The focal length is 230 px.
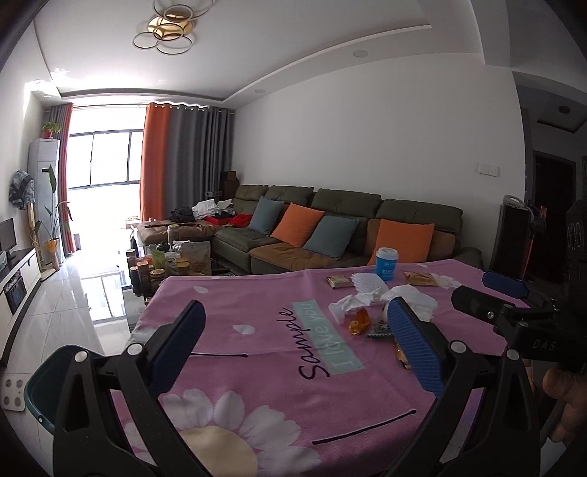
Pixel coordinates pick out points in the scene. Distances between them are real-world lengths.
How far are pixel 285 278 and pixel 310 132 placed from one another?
244.1 cm

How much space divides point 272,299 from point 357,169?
78.69 inches

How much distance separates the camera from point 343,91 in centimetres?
212.7

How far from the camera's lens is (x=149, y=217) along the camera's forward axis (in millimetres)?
3094

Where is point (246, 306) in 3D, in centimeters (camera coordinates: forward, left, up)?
(38.9, 8.9, -12.5)

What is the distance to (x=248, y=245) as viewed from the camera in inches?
78.49

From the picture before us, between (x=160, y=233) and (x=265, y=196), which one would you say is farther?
(x=265, y=196)

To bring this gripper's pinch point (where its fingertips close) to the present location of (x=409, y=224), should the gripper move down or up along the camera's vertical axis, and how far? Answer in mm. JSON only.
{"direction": "up", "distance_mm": 124}

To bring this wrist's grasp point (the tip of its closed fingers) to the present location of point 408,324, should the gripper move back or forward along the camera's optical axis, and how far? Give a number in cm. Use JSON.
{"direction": "back", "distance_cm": 4.7}

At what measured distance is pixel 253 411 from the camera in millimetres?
176

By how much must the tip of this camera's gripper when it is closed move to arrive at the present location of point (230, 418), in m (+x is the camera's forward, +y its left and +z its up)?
(0.032, 0.065, -0.144)

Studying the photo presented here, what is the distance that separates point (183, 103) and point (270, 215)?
267.2cm

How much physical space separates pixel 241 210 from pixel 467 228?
8.671ft

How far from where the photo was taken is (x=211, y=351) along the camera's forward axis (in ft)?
0.85

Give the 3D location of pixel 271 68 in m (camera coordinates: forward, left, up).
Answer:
(2.269, 0.316, 2.150)

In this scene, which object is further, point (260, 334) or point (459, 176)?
point (459, 176)

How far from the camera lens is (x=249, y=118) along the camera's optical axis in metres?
3.40

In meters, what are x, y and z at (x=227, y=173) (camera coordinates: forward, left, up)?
(3.622, 1.174, 1.087)

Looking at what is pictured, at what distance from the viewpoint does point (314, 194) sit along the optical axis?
2360 millimetres

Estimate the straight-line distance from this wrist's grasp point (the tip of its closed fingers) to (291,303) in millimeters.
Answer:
295

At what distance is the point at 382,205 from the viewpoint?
1.79 metres

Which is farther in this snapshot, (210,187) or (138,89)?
(210,187)

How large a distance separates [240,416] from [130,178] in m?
4.46

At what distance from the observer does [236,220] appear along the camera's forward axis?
104.88 inches

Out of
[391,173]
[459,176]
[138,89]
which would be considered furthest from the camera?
[138,89]

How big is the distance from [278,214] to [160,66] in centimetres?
239.9

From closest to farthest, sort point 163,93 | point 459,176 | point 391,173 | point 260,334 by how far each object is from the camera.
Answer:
point 260,334 < point 459,176 < point 391,173 < point 163,93
